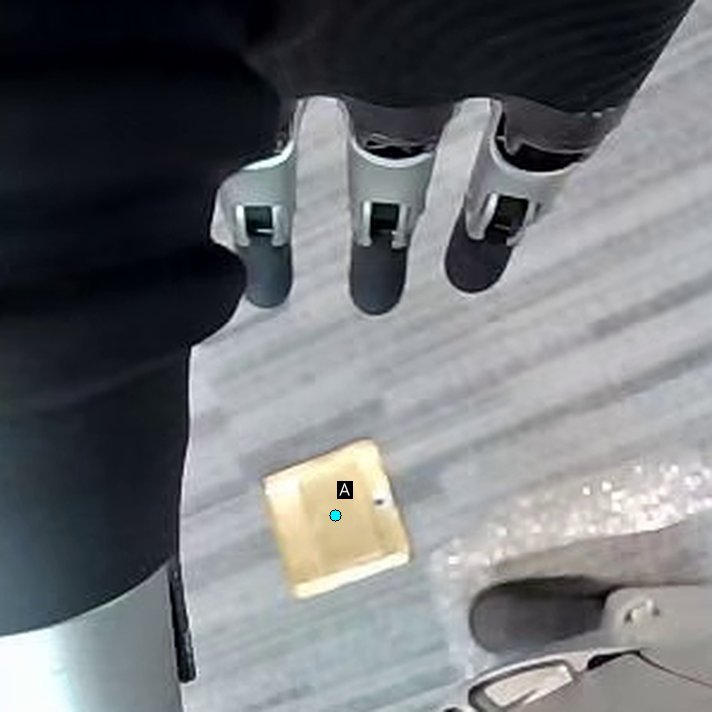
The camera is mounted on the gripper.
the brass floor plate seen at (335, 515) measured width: 11.4 cm
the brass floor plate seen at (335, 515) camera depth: 63.8 cm
